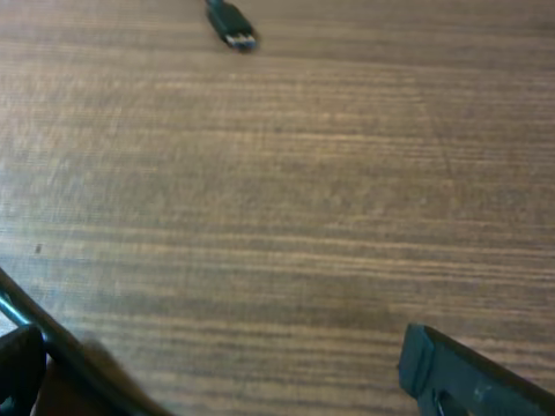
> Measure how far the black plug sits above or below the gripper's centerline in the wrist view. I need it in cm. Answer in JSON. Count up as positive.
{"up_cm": 7.6}
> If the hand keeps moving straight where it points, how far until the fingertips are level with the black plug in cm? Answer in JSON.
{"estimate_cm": 12.0}
